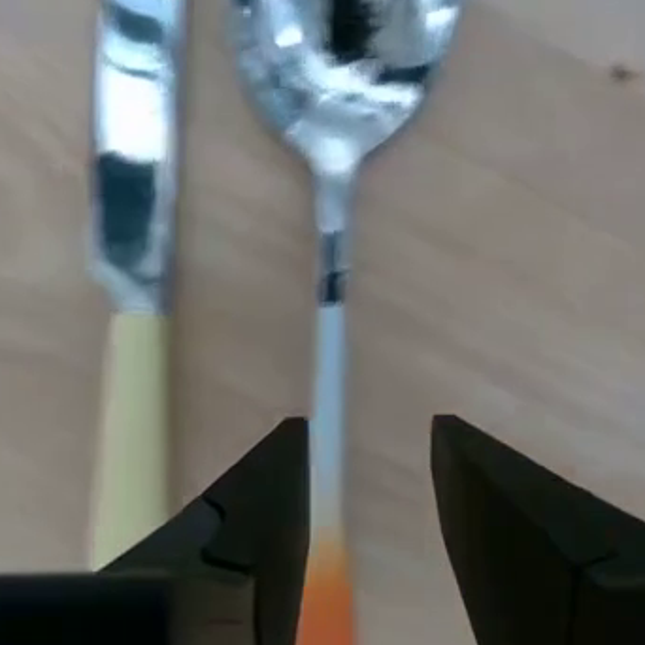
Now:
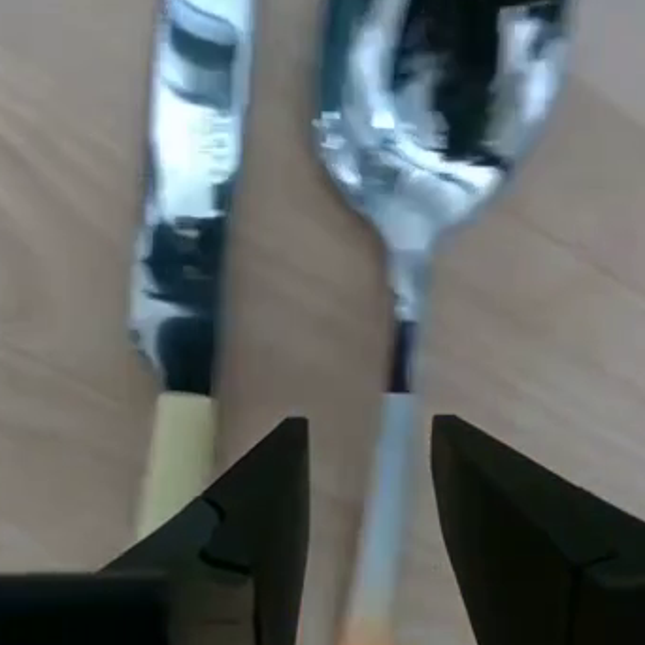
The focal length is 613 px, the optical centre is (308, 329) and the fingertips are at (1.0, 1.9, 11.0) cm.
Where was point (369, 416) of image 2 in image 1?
[305, 330]
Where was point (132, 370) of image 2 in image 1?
[91, 288]
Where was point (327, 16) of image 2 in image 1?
out of view
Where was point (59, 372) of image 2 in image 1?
[29, 293]
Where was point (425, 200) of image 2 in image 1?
[342, 125]
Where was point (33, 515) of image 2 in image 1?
[8, 426]
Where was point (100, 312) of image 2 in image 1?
[63, 239]
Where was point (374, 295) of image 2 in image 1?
[304, 215]
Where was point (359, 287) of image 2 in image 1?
[289, 209]
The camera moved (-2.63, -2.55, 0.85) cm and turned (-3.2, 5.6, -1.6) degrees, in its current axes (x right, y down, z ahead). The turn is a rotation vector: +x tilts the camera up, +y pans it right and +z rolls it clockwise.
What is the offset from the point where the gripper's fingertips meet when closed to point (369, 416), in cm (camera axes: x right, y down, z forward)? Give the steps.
Match in image 1: (305, 330)
Lens distortion: small
Corrected for the turn = (305, 330) rotated by (3.2, -5.6, 1.6) degrees = (245, 295)
Disparity in x = 245 - 369 = -124 px
Pixels from centre = 245 - 308 = -63 px
Depth = (focal length · move right - pixels from centre · move ahead) / disparity = (613 · (-2.63) - (-63) · 0.85) / (-124) = (-1612.19 - (-53.55)) / (-124) = -1558.64 / (-124) = 12.6 cm
Right of the camera = (x - centre x) · depth / focal length = (369 - 308) · 12.6 / 613 = 1.3 cm
Down from the camera = (y - centre y) · depth / focal length = (416 - 329) · 12.6 / 613 = 1.8 cm
From the fingertips = (right, down, depth) - fingertips = (1.3, 1.8, 12.6) - (1.0, 1.9, 11.0) = (0.3, -0.1, 1.6) cm
Would the fingertips close on that exact spot? no
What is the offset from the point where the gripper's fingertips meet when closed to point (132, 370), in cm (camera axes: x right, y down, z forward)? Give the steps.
Match in image 1: (91, 288)
Lens distortion: small
Corrected for the turn = (91, 288) rotated by (3.2, -5.6, 1.6) degrees = (21, 244)
Disparity in y = 244 - 370 = -126 px
Pixels from centre = 244 - 329 = -85 px
Depth = (focal length · move down - pixels from centre · move ahead) / disparity = (613 · (-2.55) - (-85) · 0.85) / (-126) = (-1563.15 - (-72.25)) / (-126) = -1490.9 / (-126) = 11.8 cm
Right of the camera = (x - centre x) · depth / focal length = (132 - 308) · 11.8 / 613 = -3.4 cm
Down from the camera = (y - centre y) · depth / focal length = (370 - 329) · 11.8 / 613 = 0.8 cm
From the fingertips = (right, down, depth) - fingertips = (-3.4, 0.8, 11.8) - (1.0, 1.9, 11.0) = (-4.4, -1.1, 0.8) cm
Would the fingertips close on that exact spot? maybe
